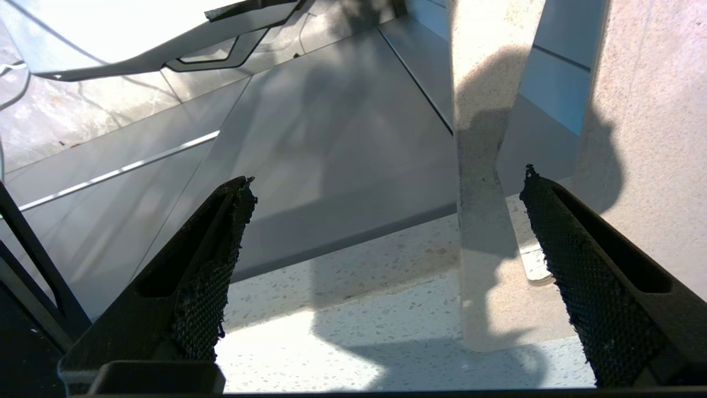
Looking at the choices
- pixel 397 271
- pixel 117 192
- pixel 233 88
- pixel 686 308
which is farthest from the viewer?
pixel 233 88

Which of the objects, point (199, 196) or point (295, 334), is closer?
point (295, 334)

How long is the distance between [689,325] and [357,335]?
6.06 inches

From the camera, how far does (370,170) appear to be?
31.8 cm

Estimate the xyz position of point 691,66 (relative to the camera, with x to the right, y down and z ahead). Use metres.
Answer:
(0.115, -0.046, 0.119)

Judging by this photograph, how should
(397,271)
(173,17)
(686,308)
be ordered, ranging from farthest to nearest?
(173,17) > (397,271) > (686,308)

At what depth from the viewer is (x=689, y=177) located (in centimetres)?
14.6

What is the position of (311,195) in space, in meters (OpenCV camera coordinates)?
(-0.038, -0.005, 0.319)

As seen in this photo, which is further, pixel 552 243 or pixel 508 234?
pixel 508 234

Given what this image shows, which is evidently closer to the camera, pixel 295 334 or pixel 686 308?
pixel 686 308

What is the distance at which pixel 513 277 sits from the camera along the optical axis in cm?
17.0

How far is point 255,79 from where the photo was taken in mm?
756

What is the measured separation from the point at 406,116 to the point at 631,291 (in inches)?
12.70

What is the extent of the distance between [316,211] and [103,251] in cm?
24.9

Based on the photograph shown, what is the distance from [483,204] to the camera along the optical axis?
0.143 meters

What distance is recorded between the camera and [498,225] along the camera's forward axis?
0.150m

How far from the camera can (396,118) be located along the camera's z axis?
38.0 cm

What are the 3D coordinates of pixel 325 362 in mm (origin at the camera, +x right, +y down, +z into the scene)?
(-17, 95, 208)

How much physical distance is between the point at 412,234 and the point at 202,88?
31.70 inches

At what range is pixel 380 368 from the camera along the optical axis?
0.215m

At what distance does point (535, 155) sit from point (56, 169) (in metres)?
0.896

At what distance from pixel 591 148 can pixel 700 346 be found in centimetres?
9.5

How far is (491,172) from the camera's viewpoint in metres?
0.135
